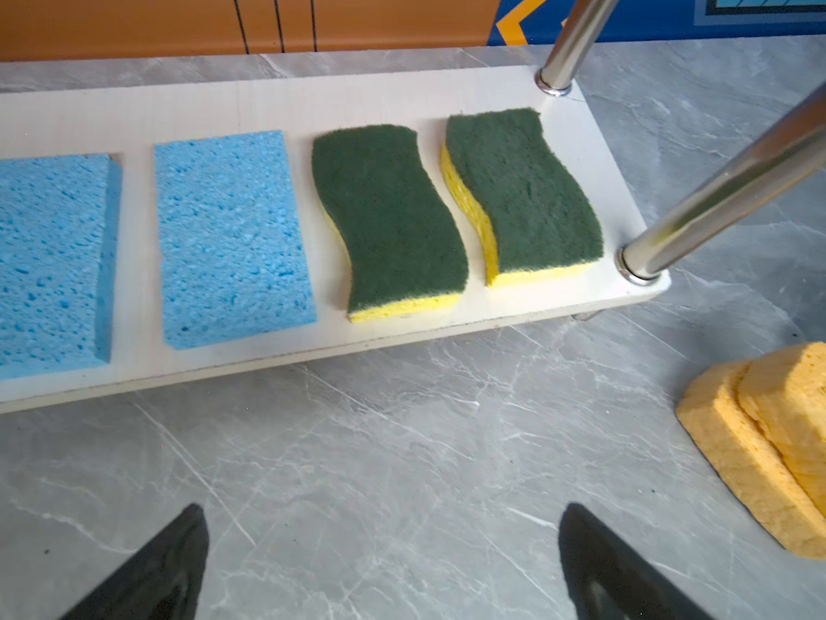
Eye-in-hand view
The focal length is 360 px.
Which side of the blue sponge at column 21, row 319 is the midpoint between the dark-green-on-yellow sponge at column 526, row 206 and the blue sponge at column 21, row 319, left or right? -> right
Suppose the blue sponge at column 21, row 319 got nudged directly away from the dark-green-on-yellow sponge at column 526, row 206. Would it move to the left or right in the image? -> left
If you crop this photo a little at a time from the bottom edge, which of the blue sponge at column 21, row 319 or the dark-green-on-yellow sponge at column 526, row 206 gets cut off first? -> the blue sponge
